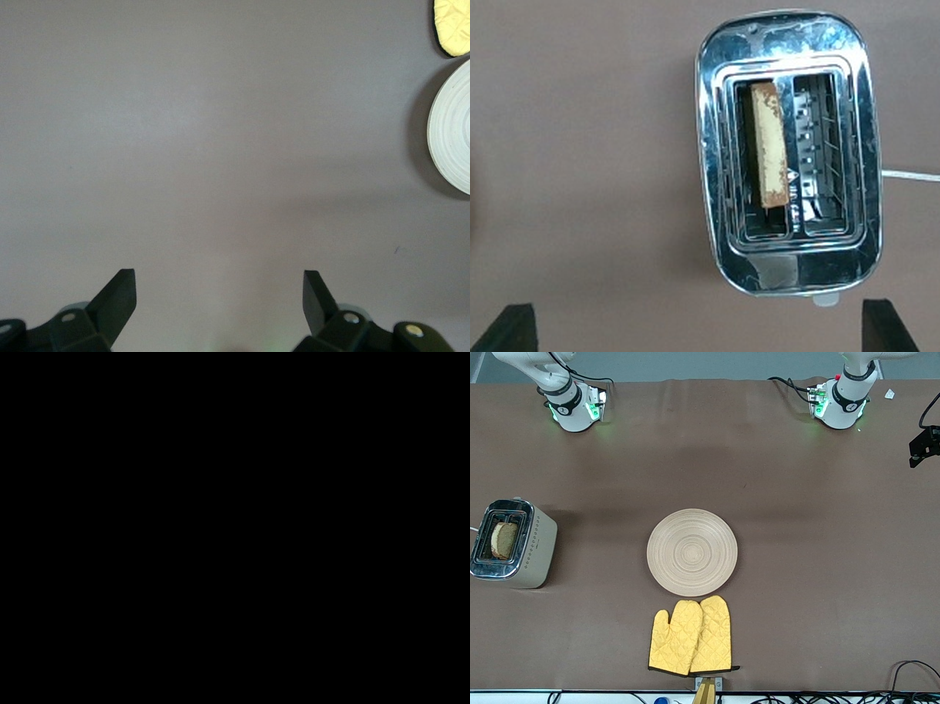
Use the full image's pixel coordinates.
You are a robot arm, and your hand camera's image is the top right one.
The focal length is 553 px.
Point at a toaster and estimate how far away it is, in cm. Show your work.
Position in the image: (791, 151)
Opposite edges: (776, 11), (802, 293)
Apparent size = sqrt((802 - 776)^2 + (293 - 11)^2) = 283 px
Real size: about 24.8 cm
Depth = focal length * real size / apparent size = 553 * 24.8 / 283 = 48.5 cm
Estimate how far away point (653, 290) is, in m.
0.673
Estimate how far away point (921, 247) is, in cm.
65.6
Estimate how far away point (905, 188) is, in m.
0.655
